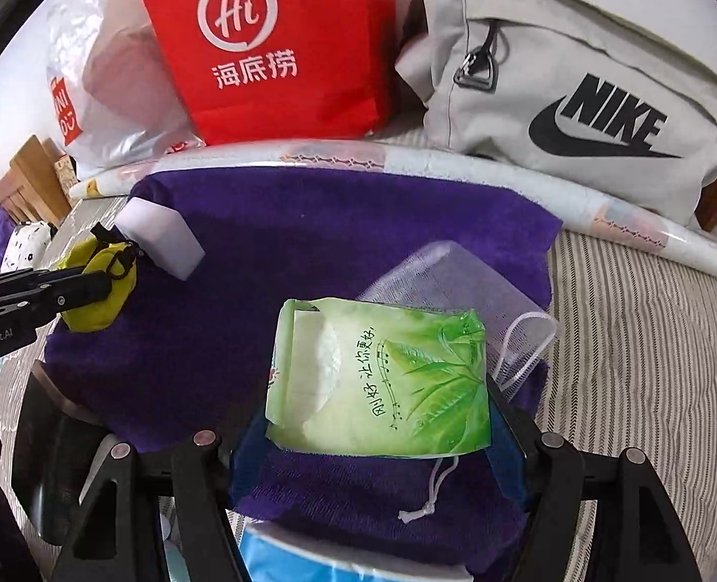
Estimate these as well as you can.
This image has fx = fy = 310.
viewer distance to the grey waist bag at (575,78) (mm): 140
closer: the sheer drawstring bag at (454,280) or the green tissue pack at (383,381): green tissue pack
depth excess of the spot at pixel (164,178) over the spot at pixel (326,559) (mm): 167
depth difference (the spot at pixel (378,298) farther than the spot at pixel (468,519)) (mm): 84
